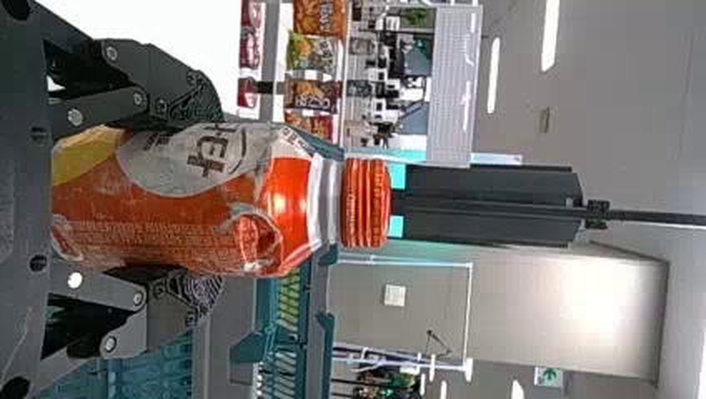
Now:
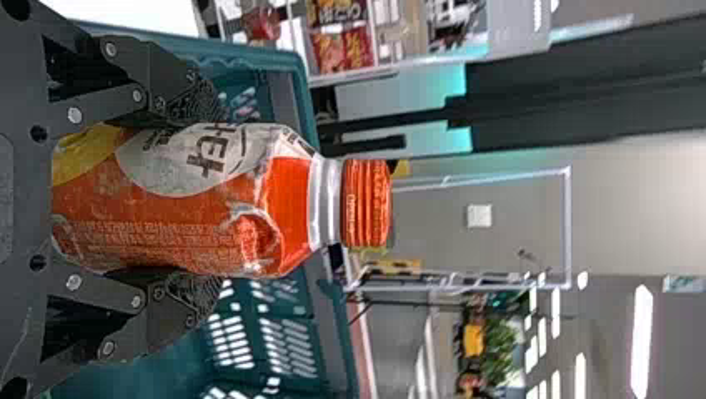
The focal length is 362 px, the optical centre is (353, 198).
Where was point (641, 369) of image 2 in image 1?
out of view
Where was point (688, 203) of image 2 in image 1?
[554, 306]
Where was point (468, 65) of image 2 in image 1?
[408, 166]
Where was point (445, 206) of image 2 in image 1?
[368, 283]
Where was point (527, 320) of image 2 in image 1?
out of view
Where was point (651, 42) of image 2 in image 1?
[535, 179]
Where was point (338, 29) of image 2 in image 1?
[309, 114]
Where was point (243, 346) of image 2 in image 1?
hidden
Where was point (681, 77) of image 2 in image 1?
[553, 208]
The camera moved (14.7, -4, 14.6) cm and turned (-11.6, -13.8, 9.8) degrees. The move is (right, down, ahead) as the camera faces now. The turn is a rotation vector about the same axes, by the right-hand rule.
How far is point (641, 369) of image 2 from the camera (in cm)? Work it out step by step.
In image 1: out of view, so can't triangulate
Depth ≈ 323.7 cm
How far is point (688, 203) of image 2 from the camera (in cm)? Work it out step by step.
In image 1: (554, 306)
Lens distortion: small
Without the rotation = (554, 306) rotated by (11.6, 13.8, -9.8) degrees = (691, 194)
Parallax in y = 194 − 203 = -9 px, too small to triangulate
Depth ≈ 170.5 cm
